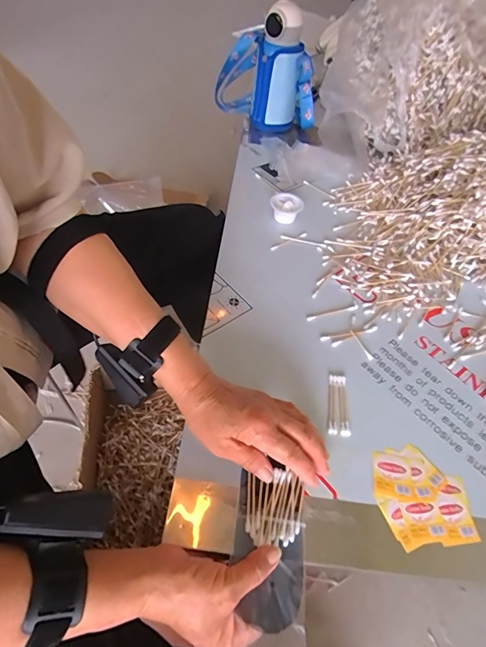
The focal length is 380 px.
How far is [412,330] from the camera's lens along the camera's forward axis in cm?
51.9

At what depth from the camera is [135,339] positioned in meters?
0.353

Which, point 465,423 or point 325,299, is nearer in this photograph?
point 465,423

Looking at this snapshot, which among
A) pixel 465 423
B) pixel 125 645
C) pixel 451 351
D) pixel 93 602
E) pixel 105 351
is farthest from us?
pixel 451 351

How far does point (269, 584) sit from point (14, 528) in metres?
0.204

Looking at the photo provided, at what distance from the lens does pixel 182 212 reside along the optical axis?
1.893 ft

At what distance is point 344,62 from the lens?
800 millimetres

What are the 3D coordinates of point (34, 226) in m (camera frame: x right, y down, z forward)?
(-0.167, -0.078, 0.305)

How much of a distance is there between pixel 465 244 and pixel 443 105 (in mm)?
323

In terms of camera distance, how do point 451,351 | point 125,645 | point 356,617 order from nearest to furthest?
point 125,645 → point 451,351 → point 356,617

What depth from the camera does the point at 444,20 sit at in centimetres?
67.3

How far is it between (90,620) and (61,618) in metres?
0.022

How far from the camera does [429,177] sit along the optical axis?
0.648 meters

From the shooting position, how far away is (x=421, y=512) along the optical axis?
37.2cm

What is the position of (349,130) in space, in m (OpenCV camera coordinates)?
(0.215, -0.390, 0.773)

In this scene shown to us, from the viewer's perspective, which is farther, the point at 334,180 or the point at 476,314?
the point at 334,180

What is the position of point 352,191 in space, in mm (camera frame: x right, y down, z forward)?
(197, -238, 686)

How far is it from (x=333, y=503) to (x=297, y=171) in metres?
0.580

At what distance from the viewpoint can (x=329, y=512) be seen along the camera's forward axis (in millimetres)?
366

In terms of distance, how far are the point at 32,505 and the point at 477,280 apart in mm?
617

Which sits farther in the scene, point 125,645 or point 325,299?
point 325,299

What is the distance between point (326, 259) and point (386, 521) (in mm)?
358

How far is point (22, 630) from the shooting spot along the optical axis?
237 millimetres
